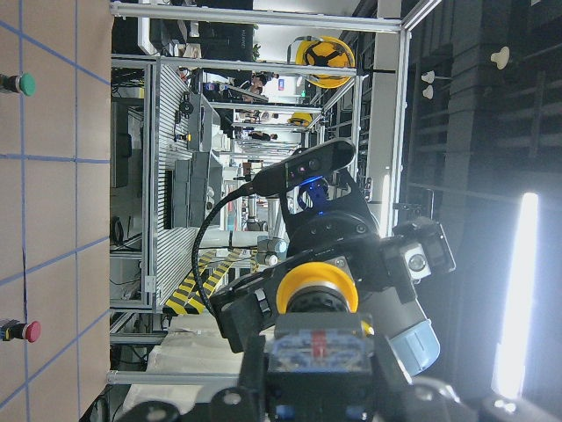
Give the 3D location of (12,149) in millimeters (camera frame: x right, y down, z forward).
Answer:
(-527, -124, 790)

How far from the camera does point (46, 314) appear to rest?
3.082 ft

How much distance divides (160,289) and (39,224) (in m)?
1.026

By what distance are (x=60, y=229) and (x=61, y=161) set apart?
16.3 cm

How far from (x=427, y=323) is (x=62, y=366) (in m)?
0.960

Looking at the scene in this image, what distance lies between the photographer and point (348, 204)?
1.054 ft

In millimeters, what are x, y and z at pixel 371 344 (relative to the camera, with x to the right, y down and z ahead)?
(29, 44, 137)

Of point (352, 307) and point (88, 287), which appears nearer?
point (352, 307)

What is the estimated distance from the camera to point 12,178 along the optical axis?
79.3 cm

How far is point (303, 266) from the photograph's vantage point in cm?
19.5

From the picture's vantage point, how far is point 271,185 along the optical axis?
323 mm

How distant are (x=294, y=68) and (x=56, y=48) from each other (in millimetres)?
1016

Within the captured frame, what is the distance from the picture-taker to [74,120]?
40.75 inches

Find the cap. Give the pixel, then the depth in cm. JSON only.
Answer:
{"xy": [316, 285], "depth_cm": 18.4}

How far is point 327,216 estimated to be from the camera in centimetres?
29.9

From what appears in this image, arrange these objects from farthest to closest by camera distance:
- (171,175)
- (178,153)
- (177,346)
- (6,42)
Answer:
(177,346), (178,153), (171,175), (6,42)

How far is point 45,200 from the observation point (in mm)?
914

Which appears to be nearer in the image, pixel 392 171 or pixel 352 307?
pixel 352 307
